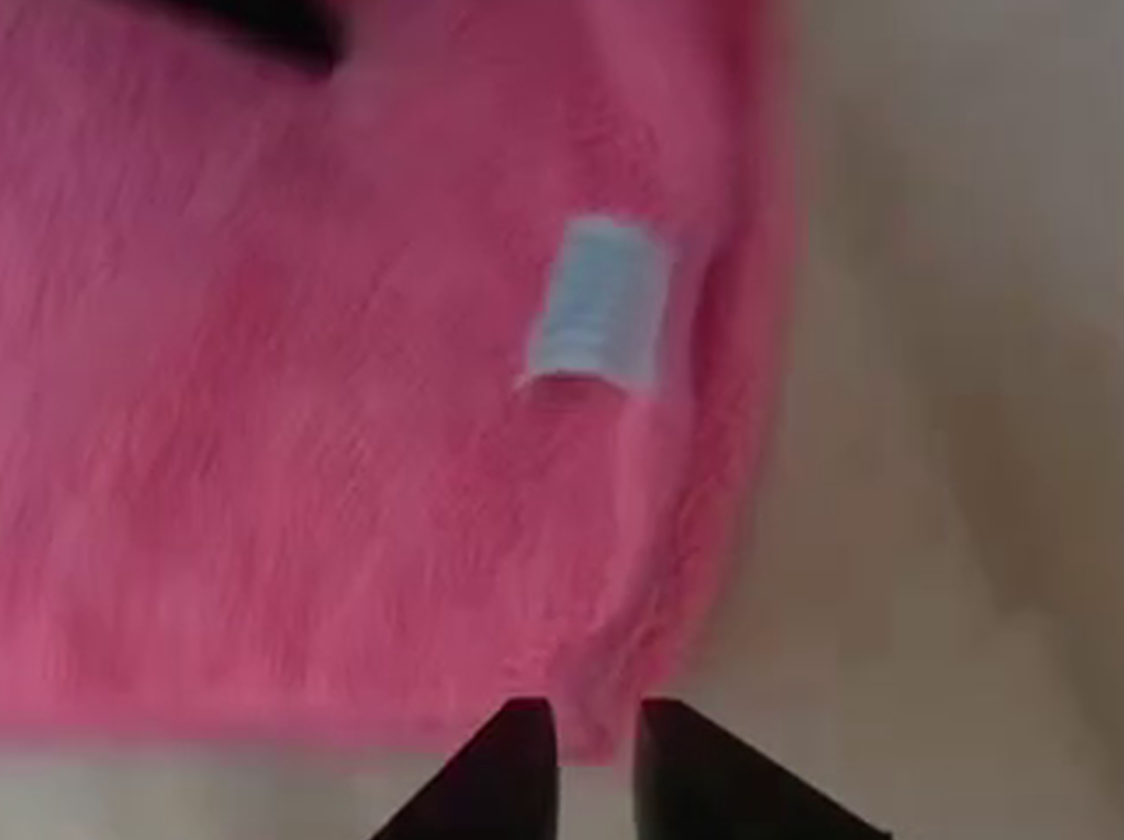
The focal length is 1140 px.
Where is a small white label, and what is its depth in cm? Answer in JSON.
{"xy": [597, 334], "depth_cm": 16.2}
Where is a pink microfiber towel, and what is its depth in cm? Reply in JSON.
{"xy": [36, 327], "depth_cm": 20.7}
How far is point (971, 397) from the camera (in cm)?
14.7
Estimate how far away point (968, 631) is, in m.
0.150
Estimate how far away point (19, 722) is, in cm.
21.9
